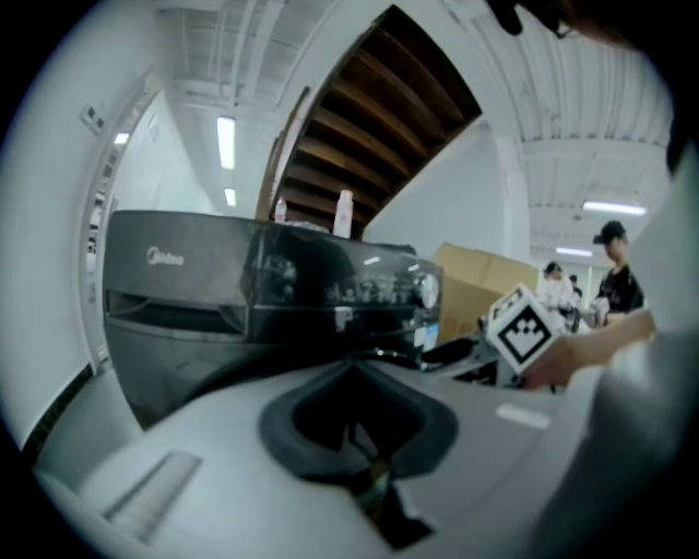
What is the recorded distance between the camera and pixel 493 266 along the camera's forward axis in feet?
2.17

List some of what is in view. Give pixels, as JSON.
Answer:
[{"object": "machine", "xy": [186, 285]}]

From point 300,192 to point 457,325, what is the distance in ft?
5.78

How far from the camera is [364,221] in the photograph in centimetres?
212.0

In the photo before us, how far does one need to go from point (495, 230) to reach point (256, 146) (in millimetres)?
3019

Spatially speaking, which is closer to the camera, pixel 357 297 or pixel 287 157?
pixel 357 297

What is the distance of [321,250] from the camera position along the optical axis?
0.19 metres

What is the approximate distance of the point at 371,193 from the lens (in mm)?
1823

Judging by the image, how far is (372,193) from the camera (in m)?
1.83

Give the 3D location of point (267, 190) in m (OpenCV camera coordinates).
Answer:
(-0.909, -0.980, 1.543)

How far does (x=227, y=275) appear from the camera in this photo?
14.2cm

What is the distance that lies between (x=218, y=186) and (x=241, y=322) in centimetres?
417.7

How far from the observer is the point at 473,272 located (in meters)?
0.69

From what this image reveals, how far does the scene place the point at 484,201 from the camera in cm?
108.3

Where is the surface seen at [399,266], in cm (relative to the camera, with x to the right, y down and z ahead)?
(7.7, -2.2, 25.5)

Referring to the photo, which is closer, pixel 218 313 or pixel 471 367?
pixel 218 313

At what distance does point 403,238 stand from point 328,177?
3.429 ft

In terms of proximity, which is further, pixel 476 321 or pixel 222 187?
pixel 222 187
